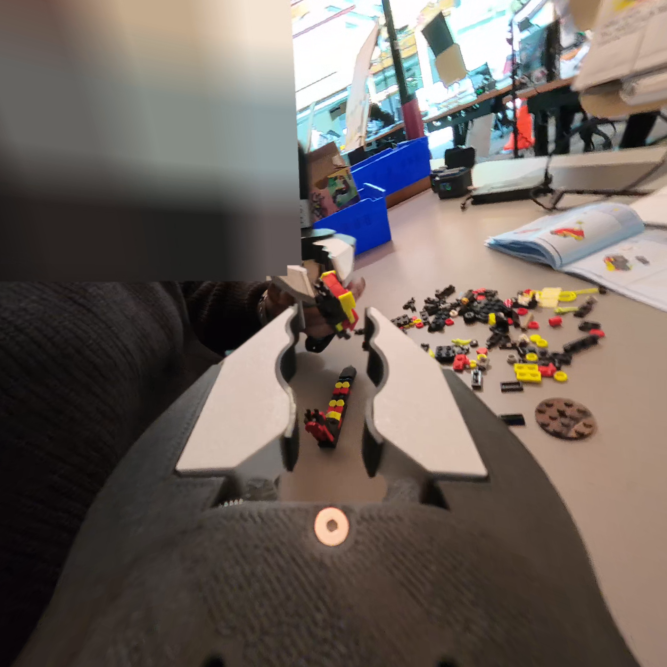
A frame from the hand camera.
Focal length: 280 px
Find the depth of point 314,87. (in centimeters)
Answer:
Depth: 491.4 cm.
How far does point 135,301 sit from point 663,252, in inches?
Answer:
Around 19.8 in, point to point.
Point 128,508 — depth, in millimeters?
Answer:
That's 56 mm.
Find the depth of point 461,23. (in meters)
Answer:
The camera is 4.216 m from point 461,23.
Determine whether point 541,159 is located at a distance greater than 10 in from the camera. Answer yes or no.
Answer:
yes
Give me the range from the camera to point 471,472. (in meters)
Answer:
It's 0.062 m away.
